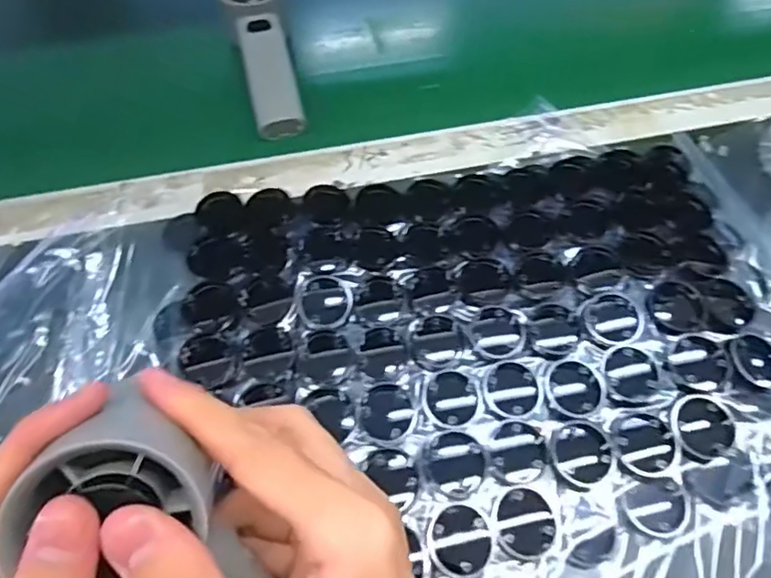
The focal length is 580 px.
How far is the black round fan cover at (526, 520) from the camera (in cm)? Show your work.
Edges: (526, 488), (526, 561)
Real size: about 3.5 cm
Apparent size = 561 - 488 = 73 px
Distance = focal length * real size / apparent size = 580 * 3.5 / 73 = 27.8 cm
